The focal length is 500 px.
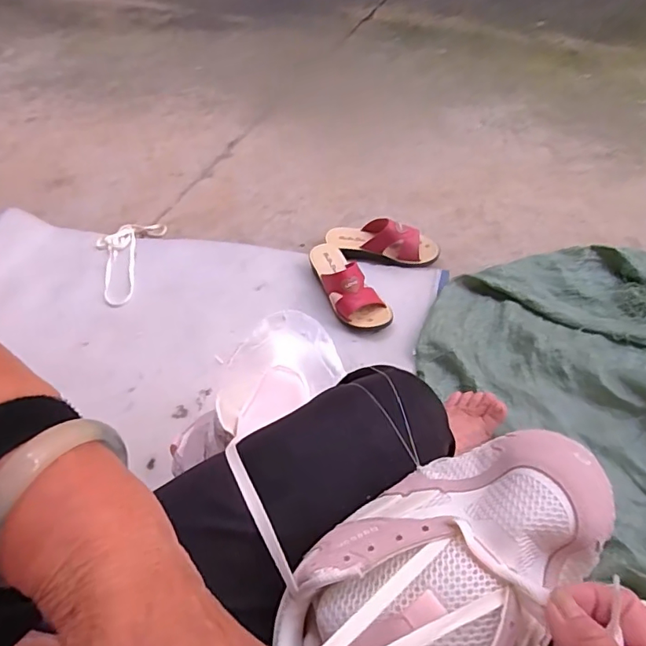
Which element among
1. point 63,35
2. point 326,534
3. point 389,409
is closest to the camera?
point 326,534

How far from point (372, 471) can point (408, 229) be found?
731 millimetres

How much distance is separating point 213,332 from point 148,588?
2.632ft

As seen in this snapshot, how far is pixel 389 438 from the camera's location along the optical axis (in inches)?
14.03

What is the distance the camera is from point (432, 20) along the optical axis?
1733mm

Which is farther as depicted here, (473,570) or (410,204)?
(410,204)

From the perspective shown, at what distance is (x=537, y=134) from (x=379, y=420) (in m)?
1.195

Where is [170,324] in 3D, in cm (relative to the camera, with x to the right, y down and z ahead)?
(-29.6, 0.4, 97.2)

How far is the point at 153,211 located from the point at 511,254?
2.675 feet

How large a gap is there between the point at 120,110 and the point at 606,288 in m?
1.415

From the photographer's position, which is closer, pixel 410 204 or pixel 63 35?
pixel 410 204

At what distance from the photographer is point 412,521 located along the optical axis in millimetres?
296

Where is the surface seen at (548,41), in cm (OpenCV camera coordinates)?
(71.0, -88.6, 157.8)

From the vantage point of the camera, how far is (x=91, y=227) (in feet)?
3.917

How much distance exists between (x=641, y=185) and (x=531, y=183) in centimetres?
23.6

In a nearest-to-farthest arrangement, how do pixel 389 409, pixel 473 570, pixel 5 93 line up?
pixel 473 570
pixel 389 409
pixel 5 93

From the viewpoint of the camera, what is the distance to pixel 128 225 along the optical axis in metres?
1.142

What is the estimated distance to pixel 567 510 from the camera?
27.6 centimetres

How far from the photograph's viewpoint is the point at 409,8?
1847 millimetres

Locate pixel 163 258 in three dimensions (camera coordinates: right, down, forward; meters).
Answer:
(-0.345, -0.140, 1.084)

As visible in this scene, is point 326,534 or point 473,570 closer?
point 473,570

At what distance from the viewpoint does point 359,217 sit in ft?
3.644

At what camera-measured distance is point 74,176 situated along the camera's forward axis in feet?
4.321
